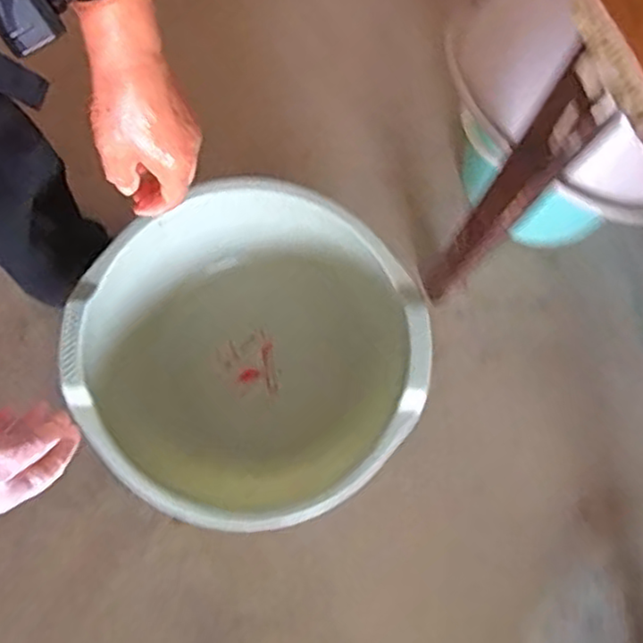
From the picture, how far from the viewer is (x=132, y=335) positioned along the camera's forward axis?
0.97 m

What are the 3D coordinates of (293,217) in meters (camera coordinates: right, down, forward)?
(-0.036, -0.133, 0.860)

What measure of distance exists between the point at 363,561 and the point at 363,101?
771mm

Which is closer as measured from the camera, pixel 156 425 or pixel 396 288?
pixel 396 288

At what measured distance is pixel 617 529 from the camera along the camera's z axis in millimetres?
955

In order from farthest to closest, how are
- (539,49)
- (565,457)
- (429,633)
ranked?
1. (565,457)
2. (429,633)
3. (539,49)

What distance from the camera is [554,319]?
1047 millimetres

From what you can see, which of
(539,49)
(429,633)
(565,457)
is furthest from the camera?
(565,457)

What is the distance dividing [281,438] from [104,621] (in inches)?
13.47

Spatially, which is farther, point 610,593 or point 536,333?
point 536,333

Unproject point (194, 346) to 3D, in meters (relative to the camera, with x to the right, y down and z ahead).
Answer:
(-0.186, 0.037, 0.984)

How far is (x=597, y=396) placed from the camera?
1.02m

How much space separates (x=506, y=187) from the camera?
27.90 inches

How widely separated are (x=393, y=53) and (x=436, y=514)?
79.1 cm

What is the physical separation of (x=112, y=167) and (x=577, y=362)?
0.81m

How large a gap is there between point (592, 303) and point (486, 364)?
0.637ft

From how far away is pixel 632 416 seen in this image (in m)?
1.00

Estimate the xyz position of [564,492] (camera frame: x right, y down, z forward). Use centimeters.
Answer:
(35.2, 24.7, 97.6)

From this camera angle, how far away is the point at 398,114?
3.833ft

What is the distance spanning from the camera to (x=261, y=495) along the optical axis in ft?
3.03

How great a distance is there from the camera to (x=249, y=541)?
2.946 ft

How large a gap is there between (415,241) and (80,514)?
2.150ft

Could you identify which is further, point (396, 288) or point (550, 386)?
point (550, 386)
